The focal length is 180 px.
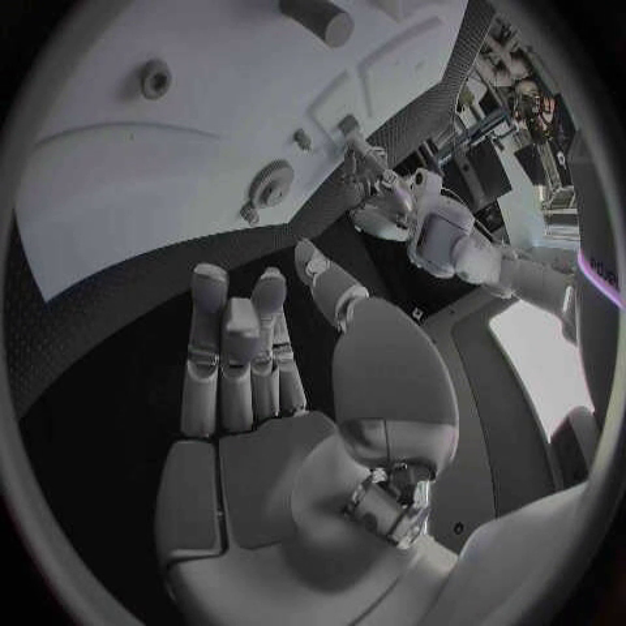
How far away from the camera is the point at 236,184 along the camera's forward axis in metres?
0.162

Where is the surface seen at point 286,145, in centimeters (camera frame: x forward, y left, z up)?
(15.7, 2.4, 14.4)

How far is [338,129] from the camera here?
0.173 meters

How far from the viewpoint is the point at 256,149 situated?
5.43 inches

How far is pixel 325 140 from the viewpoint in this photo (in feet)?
0.609

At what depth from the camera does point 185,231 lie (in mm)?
165

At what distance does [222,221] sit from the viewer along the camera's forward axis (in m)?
0.200

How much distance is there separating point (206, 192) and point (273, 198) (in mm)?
81

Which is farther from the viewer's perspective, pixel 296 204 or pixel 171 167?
pixel 296 204

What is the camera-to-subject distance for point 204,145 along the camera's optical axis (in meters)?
0.097

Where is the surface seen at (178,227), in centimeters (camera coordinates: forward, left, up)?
(14.9, 13.9, 7.2)

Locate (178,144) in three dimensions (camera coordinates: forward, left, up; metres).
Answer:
(0.079, 0.090, 0.093)

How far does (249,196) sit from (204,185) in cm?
6.7

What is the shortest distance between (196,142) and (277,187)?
0.349 feet

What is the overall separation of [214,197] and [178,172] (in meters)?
0.057

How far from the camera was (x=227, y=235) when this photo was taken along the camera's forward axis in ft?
0.907

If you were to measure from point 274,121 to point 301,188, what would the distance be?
148 millimetres

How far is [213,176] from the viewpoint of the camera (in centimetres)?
13.1
